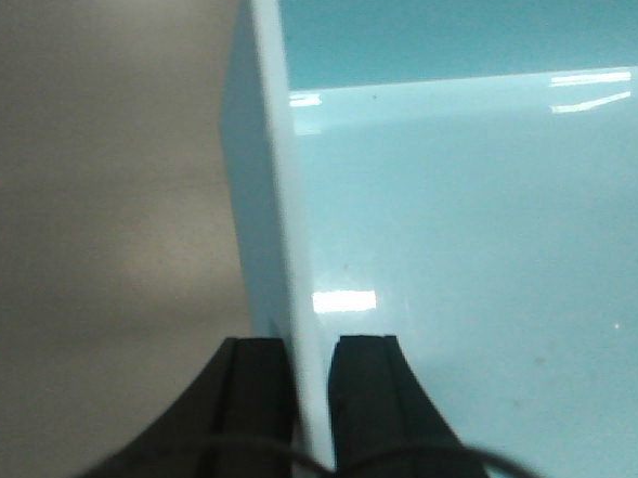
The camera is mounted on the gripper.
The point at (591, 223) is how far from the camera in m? 0.215 meters
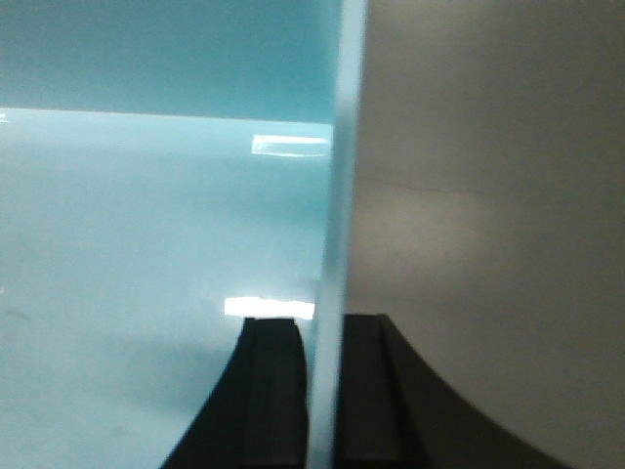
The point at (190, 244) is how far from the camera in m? 0.207 meters
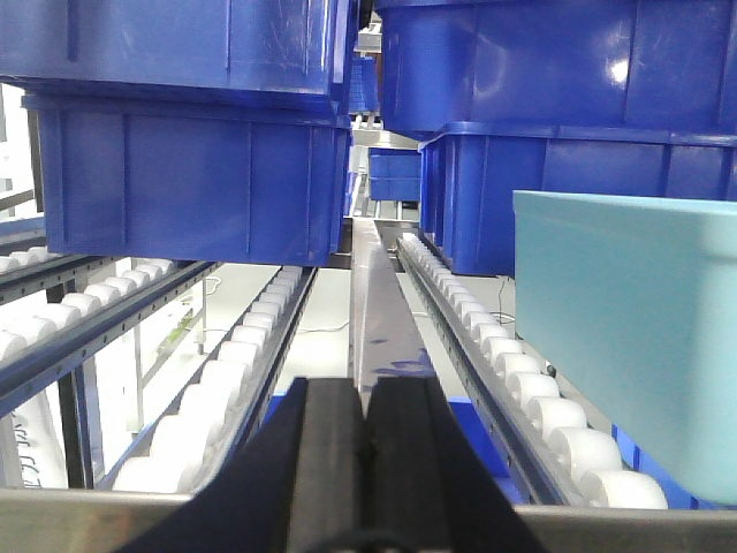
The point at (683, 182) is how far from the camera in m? 0.641 meters
